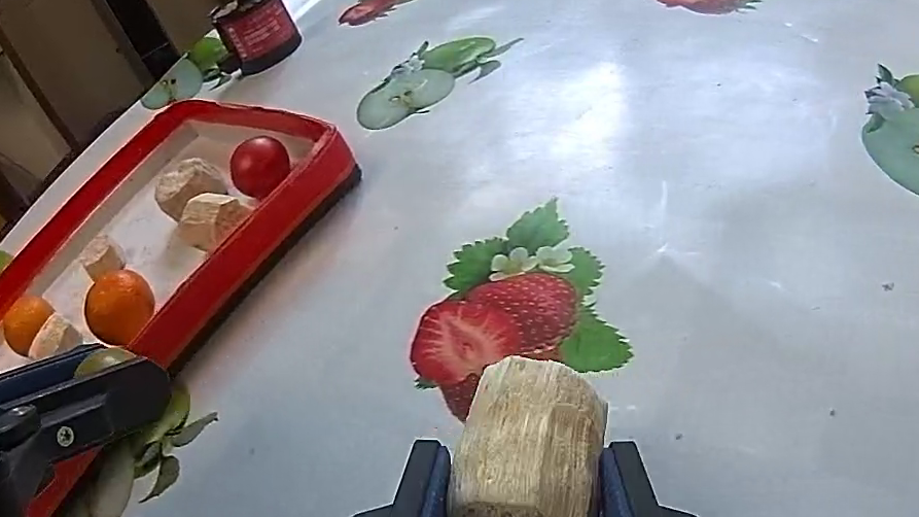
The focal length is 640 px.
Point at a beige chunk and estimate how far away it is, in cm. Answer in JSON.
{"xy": [528, 475], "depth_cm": 10.9}
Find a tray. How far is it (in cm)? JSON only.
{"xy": [257, 227], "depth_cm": 24.9}
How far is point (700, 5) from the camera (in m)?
0.319
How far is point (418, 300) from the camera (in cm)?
22.9
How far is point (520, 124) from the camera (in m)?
0.285
